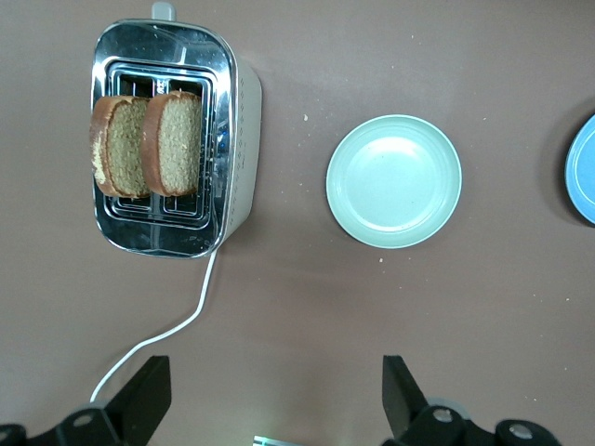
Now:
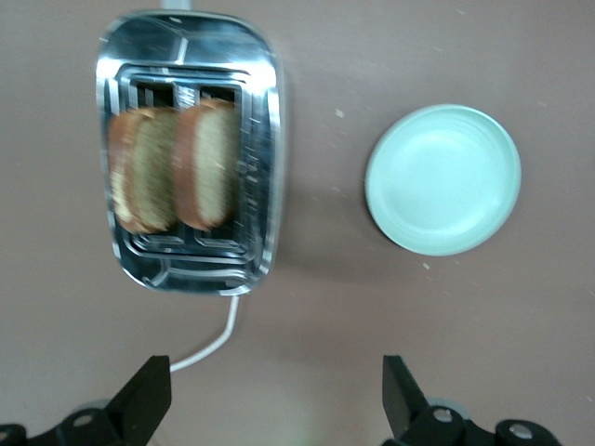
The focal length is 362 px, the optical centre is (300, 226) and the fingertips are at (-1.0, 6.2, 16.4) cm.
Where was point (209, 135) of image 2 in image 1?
[176, 119]
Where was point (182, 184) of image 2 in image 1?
[149, 155]
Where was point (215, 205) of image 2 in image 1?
[178, 178]
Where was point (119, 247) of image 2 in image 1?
[97, 211]
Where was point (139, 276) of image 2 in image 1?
[113, 236]
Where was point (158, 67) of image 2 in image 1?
[139, 63]
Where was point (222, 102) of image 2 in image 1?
[189, 94]
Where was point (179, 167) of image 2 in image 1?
[147, 141]
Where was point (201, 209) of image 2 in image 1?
[165, 179]
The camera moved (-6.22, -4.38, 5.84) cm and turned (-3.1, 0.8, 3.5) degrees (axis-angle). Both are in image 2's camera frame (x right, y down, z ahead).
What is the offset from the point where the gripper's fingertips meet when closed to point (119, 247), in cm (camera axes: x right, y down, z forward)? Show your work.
Same point in image 1: (97, 211)
Lens distortion: small
Without the rotation = (97, 211) rotated by (3.1, -0.8, -3.5) degrees = (89, 204)
Parallax in y = 204 - 247 = -43 px
Pixels from centre = 204 - 226 = -22 px
Depth = (focal length · move down - pixels from centre · move ahead) / parallax = (362 · (-4.38) - (-22) · 5.84) / (-43) = (-1585.56 - (-128.48)) / (-43) = -1457.08 / (-43) = 33.9 cm
Right of the camera ≈ -17.1 cm
Down from the camera ≈ 2.0 cm
From the fingertips = (right, down, depth) - fingertips = (-17.1, 2.0, 33.9) - (-1.0, 6.2, 16.4) = (-16.1, -4.2, 17.5) cm
Would closing now pinch that exact spot? no
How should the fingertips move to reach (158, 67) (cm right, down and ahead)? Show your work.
Same point in image 1: (139, 63)
Lens distortion: small
Without the rotation = (139, 63) rotated by (3.1, -0.8, -3.5) degrees = (118, 48)
Parallax in x = 118 - 158 = -40 px
Pixels from centre = 118 - 300 = -182 px
Depth = (focal length · move right - pixels from centre · move ahead) / parallax = (362 · (-6.22) - (-182) · 5.84) / (-40) = (-2251.64 - (-1062.88)) / (-40) = -1188.76 / (-40) = 29.7 cm
Right of the camera ≈ -11.8 cm
Down from the camera ≈ -13.3 cm
From the fingertips = (right, down, depth) - fingertips = (-11.8, -13.3, 29.7) - (-1.0, 6.2, 16.4) = (-10.8, -19.5, 13.3) cm
Would closing now pinch that exact spot? no
